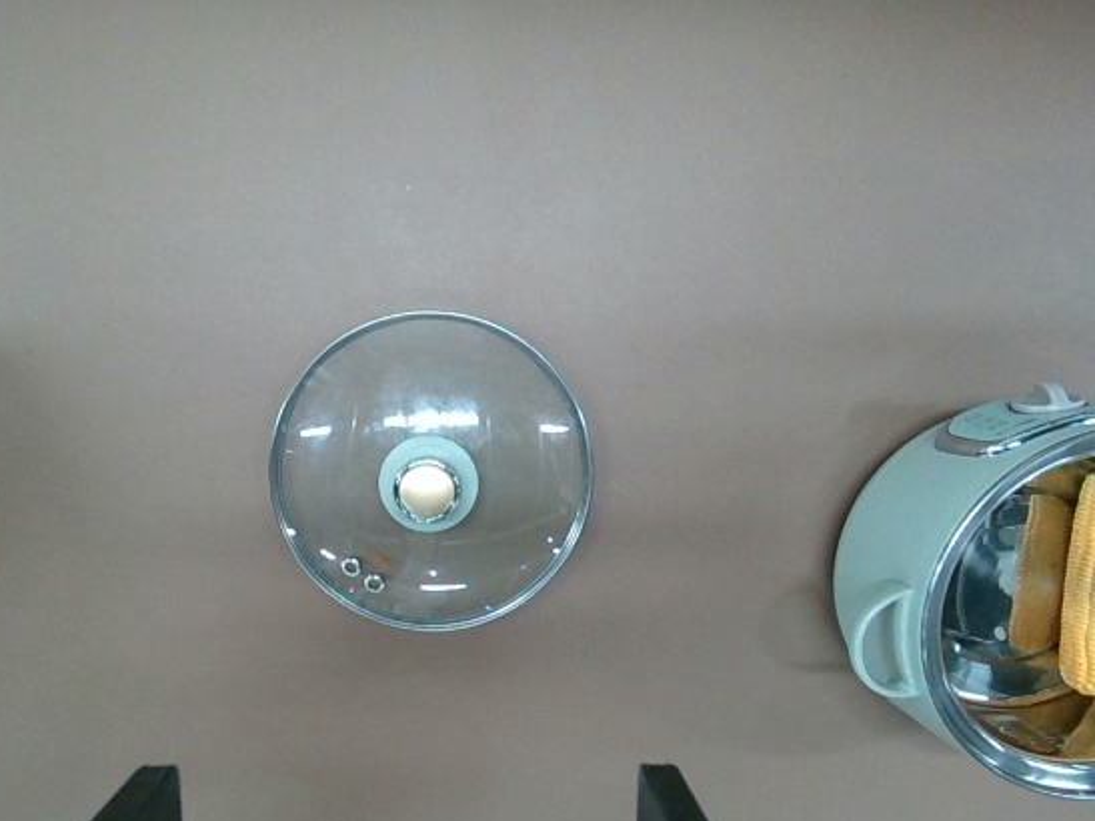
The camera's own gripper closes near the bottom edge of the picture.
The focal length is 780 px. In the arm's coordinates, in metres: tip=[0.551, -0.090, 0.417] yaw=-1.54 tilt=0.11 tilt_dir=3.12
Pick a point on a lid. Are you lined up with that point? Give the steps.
Lid: at (429, 469)
Going straight down, the gripper lands at: (448, 473)
Error right in the picture ≈ -0.013 m
Error up in the picture ≈ 0.003 m
Picture right, in the arm's axes = (cos(yaw), sin(yaw)) = (cos(-1.54), sin(-1.54)) = (0.031, -1.000)
Picture up, in the arm's axes = (-sin(yaw), cos(yaw)) = (1.000, 0.031)
Move = error right * picture right + error up * picture up = -0.013 * (0.031, -1.000) + 0.003 * (1.000, 0.031) = (0.003, 0.013) m
Goal = tip + move = (0.551, -0.090) + (0.003, 0.013) = (0.554, -0.077) m
Length of the move = sqrt(0.003^2 + 0.013^2) = 0.013 m
Lined up (within 0.02 m)? 0.013 < 0.02, so yes
